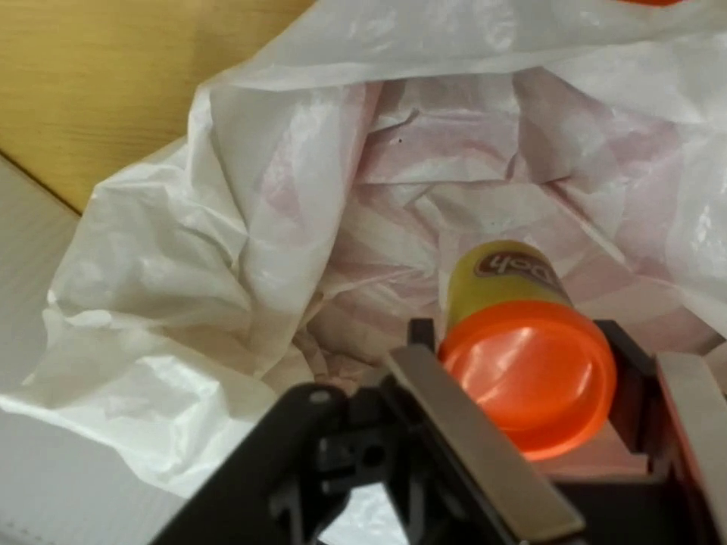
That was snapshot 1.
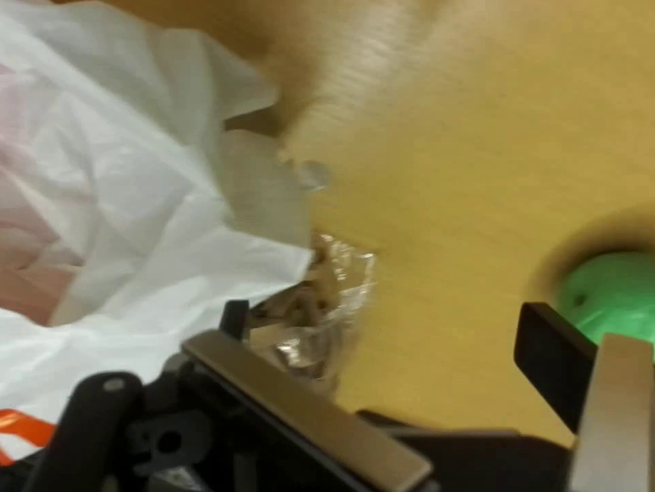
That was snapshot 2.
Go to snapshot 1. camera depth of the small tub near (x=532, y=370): 0.141 m
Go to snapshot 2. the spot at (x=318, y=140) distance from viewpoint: 0.294 m
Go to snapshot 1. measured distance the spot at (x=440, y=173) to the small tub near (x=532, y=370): 0.101 m
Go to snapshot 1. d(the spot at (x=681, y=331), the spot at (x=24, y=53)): 0.331 m
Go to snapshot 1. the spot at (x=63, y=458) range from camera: 0.262 m
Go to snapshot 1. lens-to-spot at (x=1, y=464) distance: 0.245 m
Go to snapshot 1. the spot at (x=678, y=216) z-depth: 0.211 m
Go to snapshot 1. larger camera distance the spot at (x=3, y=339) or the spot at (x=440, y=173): the spot at (x=3, y=339)
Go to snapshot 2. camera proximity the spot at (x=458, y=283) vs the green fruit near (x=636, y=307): the green fruit near (x=636, y=307)
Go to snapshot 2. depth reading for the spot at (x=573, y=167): 0.302 m
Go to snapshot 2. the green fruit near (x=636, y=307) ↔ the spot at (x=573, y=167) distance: 0.090 m
